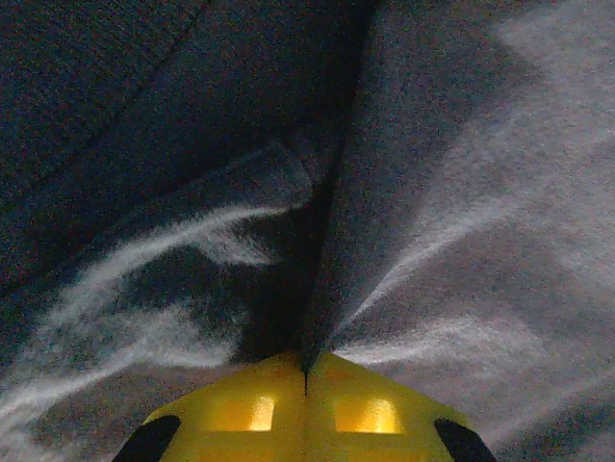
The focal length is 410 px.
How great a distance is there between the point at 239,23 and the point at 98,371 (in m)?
0.071

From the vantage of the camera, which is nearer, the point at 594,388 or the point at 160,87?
the point at 160,87

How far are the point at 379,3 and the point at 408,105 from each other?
2.0 centimetres

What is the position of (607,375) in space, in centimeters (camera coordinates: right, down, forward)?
(10.2, 4.9, 13.9)

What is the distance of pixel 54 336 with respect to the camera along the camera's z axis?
72 millimetres

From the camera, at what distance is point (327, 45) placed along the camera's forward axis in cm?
7.6

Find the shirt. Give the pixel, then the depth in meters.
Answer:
(468, 163), 0.092 meters

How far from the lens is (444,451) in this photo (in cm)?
5.6

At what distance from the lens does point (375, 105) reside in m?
0.079

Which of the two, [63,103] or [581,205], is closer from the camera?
[63,103]

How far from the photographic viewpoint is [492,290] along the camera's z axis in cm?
11.2

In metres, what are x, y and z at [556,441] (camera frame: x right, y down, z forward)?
(0.093, 0.079, 0.153)

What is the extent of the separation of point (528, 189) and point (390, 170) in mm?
40

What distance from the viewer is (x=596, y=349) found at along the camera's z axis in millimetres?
132

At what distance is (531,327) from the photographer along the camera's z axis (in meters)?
0.121

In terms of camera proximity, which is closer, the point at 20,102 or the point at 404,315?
the point at 20,102

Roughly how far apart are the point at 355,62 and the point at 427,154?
2.5 centimetres

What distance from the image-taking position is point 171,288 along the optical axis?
81 millimetres
